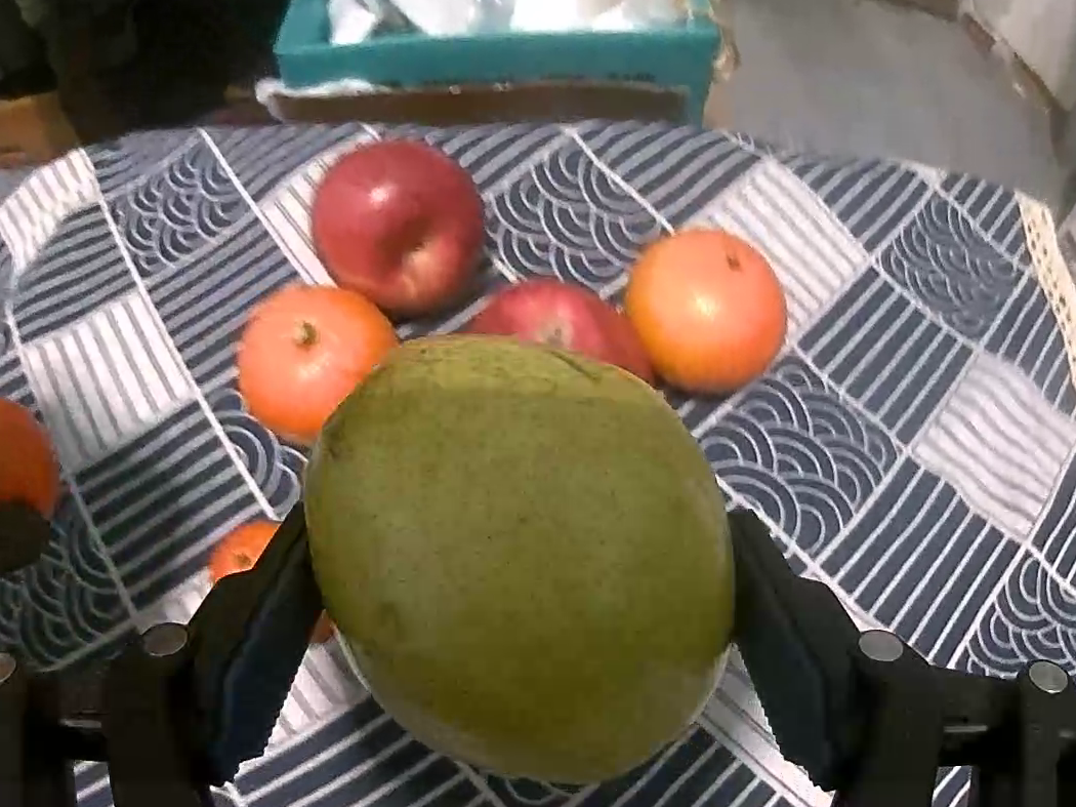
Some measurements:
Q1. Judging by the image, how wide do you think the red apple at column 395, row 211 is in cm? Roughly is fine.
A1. 7

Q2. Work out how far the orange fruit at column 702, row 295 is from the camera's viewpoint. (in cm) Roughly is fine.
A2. 22

